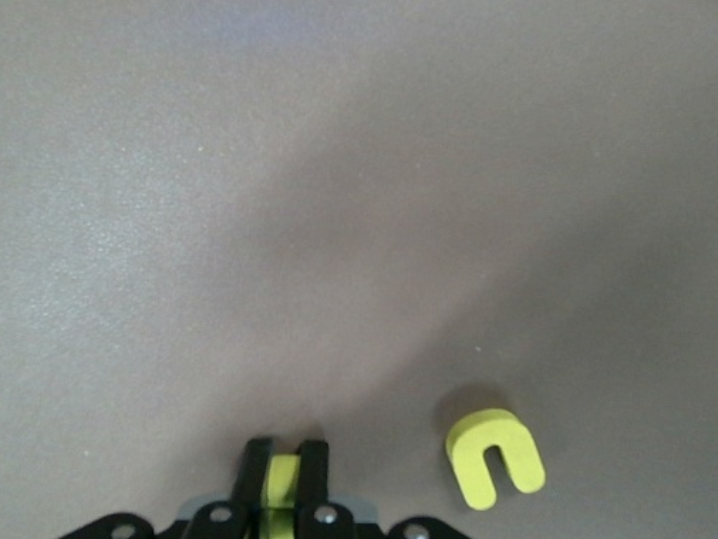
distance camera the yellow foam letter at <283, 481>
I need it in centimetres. It's roughly 14.5 centimetres from the lens.
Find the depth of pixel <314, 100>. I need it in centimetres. The camera is 14.8 centimetres from pixel <314, 100>.
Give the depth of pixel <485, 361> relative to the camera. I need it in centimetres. I'd say 15.8 centimetres.
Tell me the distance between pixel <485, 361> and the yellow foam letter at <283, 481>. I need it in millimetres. Estimated: 65 millimetres.
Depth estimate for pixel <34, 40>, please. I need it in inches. 5.6 inches, roughly.
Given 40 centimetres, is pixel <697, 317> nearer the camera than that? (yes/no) yes
